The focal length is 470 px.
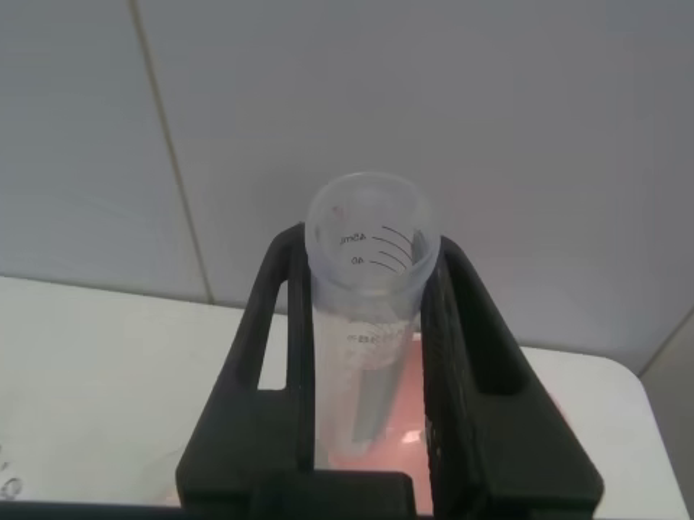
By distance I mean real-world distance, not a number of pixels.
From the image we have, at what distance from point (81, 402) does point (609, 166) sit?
16.71 inches

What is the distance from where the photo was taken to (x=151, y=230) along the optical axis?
398 mm

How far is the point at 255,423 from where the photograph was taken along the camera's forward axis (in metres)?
0.073

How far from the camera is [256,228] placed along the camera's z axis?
0.379 m

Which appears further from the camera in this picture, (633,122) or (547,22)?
(633,122)

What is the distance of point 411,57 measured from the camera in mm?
270

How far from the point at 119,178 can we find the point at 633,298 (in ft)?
1.354

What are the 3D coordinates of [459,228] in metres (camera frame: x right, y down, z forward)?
(0.082, -0.023, 0.349)

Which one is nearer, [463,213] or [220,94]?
[220,94]

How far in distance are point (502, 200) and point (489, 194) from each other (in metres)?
0.011

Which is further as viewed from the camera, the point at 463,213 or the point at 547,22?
the point at 463,213

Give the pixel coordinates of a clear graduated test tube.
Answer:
(363, 289)

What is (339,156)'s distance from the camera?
12.66 inches

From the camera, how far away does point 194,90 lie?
0.302 metres

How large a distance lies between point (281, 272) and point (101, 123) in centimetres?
28.9

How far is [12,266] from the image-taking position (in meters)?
0.459

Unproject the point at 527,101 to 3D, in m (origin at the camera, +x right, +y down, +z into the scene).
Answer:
(0.105, -0.092, 0.279)

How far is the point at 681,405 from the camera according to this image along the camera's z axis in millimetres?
445
